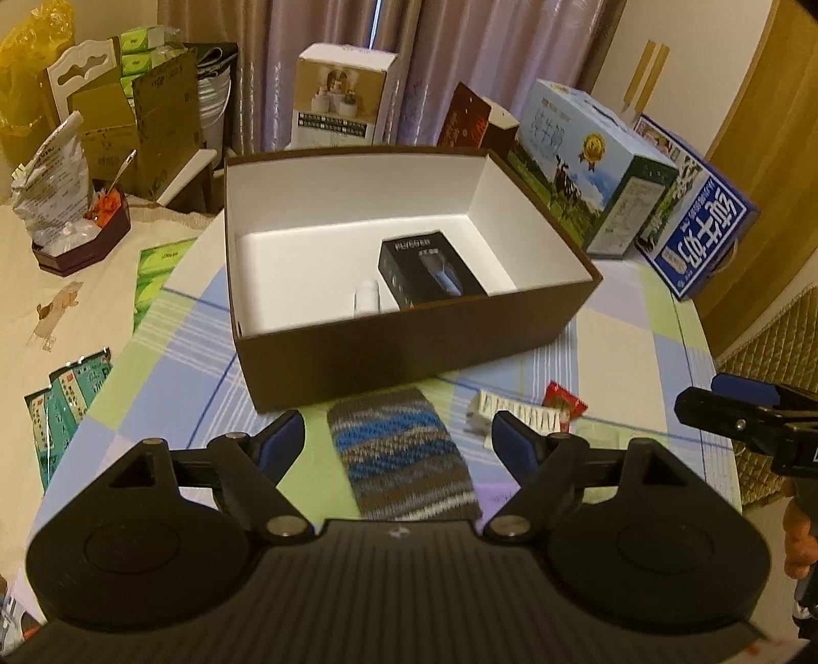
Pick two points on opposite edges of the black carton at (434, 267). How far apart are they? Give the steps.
Actual size ~ 9.4 cm
Edges: (382, 276), (464, 262)
Size in pixels = sqrt((464 - 382)**2 + (276 - 262)**2) = 83 px
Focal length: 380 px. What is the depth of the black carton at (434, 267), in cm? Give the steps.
Depth = focal length * actual size / size in pixels = 380 * 9.4 / 83 = 43.0 cm
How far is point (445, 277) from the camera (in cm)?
40.5
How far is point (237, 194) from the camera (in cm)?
39.9
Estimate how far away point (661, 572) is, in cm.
4.0
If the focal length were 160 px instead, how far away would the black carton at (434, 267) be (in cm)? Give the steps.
Depth = focal length * actual size / size in pixels = 160 * 9.4 / 83 = 18.1 cm
